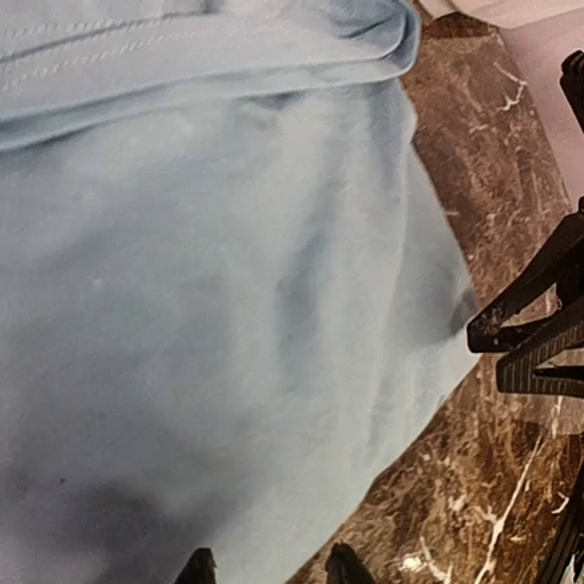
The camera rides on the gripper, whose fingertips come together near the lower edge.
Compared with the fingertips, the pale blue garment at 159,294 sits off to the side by 0.029 m to the left.
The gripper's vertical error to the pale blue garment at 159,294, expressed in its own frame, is 0.047 m up.
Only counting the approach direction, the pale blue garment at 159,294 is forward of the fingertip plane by 0.045 m.
